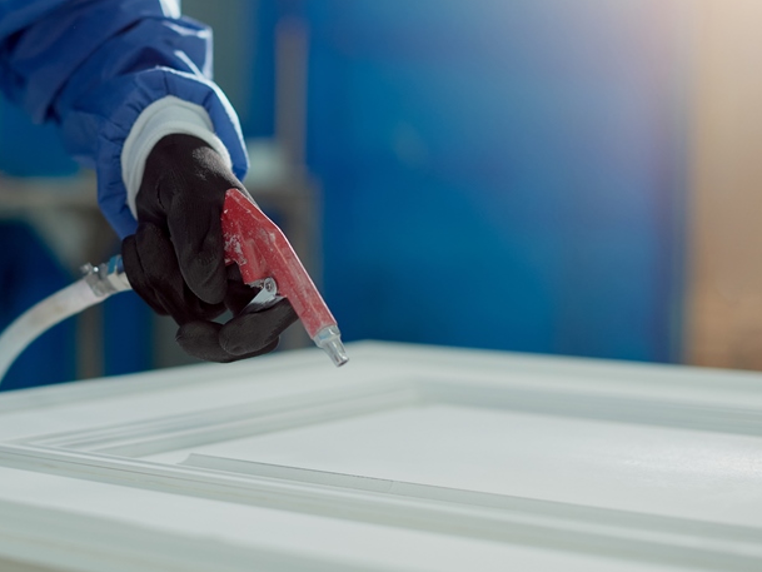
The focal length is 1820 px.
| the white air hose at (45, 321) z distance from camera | 44 in |
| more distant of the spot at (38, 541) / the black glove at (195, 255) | The black glove at (195, 255) |
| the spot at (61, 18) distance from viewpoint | 46 in |
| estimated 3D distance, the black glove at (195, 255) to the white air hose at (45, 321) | 6 in |
